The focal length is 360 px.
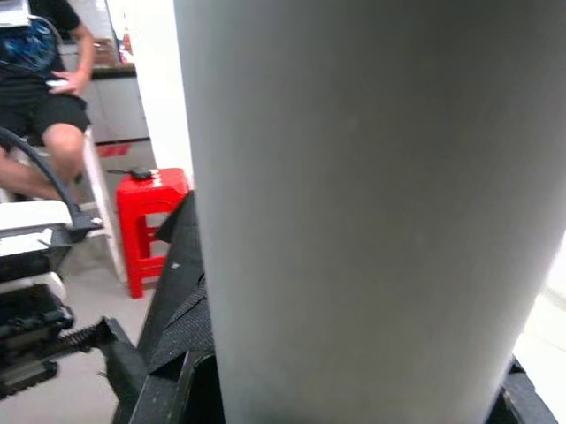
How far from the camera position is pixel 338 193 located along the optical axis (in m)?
0.041

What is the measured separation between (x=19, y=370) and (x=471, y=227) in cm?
22.1

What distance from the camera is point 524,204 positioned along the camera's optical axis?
0.136 ft

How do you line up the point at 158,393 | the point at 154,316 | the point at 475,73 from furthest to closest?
the point at 154,316, the point at 158,393, the point at 475,73

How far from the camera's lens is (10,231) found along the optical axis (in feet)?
0.519

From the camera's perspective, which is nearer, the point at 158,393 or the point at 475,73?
the point at 475,73

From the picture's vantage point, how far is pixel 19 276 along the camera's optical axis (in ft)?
0.574

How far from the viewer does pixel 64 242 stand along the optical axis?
170 millimetres

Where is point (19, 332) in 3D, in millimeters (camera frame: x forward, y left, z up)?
(172, 129, -60)

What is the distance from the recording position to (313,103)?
0.038 meters

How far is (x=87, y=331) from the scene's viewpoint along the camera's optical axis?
213mm

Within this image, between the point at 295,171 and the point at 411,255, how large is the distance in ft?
0.056

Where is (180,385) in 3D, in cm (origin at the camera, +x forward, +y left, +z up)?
(6.0, 1.7, -3.0)

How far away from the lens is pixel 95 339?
0.214 meters

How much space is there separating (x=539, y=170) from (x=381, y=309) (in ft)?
0.081

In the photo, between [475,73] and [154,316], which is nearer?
[475,73]
